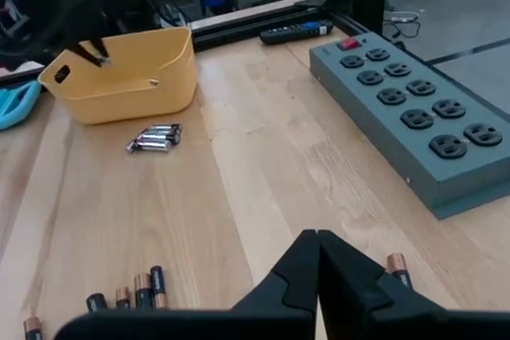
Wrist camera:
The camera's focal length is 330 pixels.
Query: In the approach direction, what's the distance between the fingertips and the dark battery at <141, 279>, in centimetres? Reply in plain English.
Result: Along the tool axis, the dark battery at <141, 279> sits beyond the tool tip by 14.6 cm.
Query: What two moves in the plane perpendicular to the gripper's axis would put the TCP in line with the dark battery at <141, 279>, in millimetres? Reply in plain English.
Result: The alignment correction needed for the dark battery at <141, 279> in gripper coordinates is 140 mm left and 126 mm down.
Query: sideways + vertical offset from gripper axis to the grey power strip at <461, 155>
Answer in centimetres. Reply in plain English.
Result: The alignment correction needed for the grey power strip at <461, 155> in gripper coordinates is 14.8 cm right and 2.4 cm down.
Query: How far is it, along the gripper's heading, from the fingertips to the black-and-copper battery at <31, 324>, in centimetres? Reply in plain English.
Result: In the pointing direction, the distance still to close between the jaws and the black-and-copper battery at <31, 324> is 11.7 cm.
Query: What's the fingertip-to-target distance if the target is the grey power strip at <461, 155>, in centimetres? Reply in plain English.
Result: Measured at the fingertips, my distance to the grey power strip at <461, 155> is 24.2 cm.
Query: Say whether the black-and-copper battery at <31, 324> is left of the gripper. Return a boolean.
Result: true
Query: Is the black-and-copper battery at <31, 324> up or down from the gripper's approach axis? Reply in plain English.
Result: To aim directly at the black-and-copper battery at <31, 324>, the end effector must shift, in its own frame, down.
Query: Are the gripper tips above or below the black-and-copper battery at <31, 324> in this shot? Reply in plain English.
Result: The gripper tips appear above the black-and-copper battery at <31, 324> in the shot.
